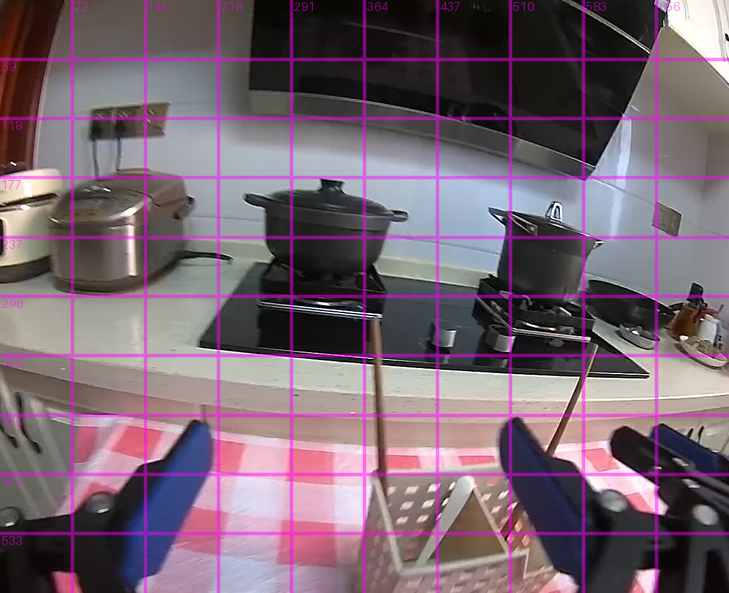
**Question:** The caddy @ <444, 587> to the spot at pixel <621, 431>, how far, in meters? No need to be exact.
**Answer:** Approx. 0.14 metres

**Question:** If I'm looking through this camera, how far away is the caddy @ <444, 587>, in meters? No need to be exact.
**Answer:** Approx. 0.17 metres

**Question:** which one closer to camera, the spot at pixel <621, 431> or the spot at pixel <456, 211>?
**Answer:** The spot at pixel <621, 431>

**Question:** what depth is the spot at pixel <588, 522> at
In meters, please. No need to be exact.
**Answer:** Approx. 0.06 metres

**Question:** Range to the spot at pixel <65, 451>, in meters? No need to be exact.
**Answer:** Approx. 0.44 metres

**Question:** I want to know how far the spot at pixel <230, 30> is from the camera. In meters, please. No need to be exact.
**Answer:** Approx. 0.76 metres

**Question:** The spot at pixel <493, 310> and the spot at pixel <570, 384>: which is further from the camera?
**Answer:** The spot at pixel <493, 310>

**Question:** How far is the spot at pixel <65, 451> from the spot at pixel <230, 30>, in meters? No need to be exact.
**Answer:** Approx. 1.01 metres

